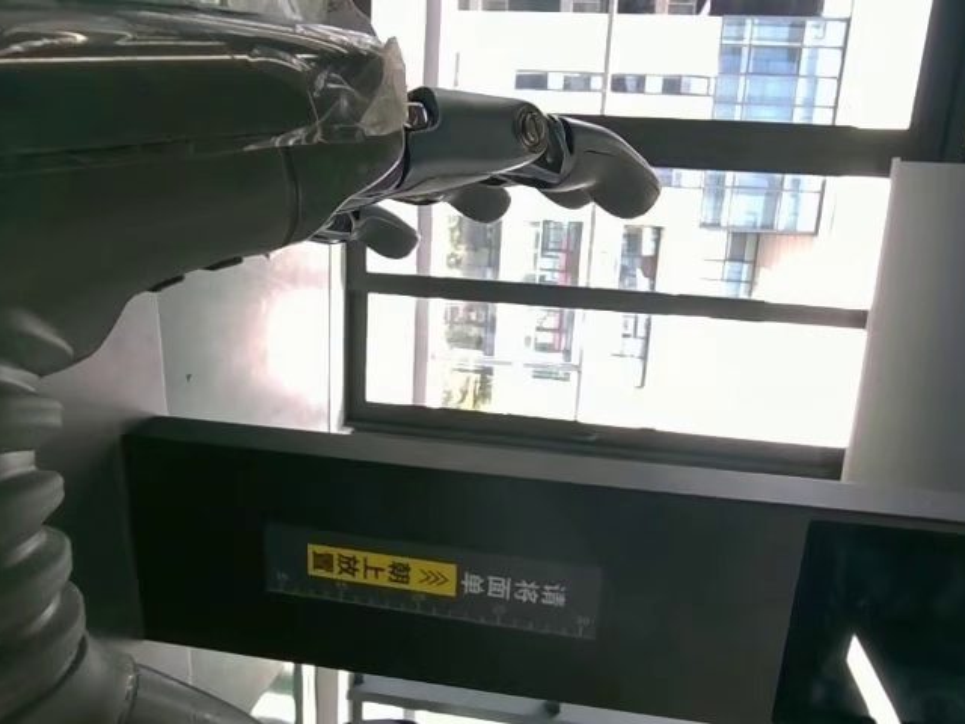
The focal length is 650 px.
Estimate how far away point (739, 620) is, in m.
0.321
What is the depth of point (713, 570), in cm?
31.7
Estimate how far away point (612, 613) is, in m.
0.331
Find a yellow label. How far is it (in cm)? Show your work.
Location: (356, 566)
Opposite edges: (307, 559), (455, 580)
Apparent size = sqrt((455 - 307)^2 + (580 - 559)^2) = 149 px
Real size: about 8.2 cm
Depth = focal length * real size / apparent size = 650 * 8.2 / 149 = 35.8 cm
